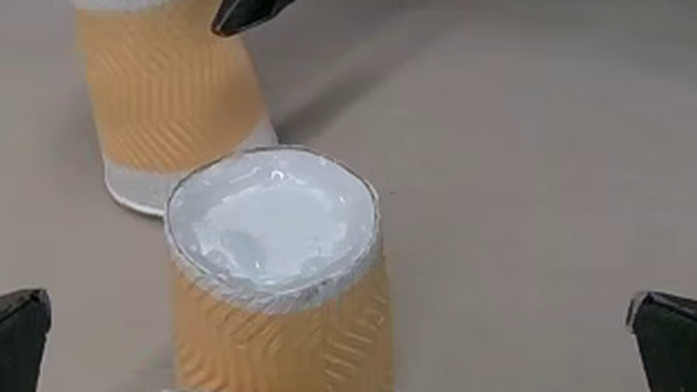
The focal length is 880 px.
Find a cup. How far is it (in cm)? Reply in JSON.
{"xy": [281, 312], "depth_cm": 20.2}
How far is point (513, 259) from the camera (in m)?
0.308
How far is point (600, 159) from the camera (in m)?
0.341
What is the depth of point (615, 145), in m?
0.346
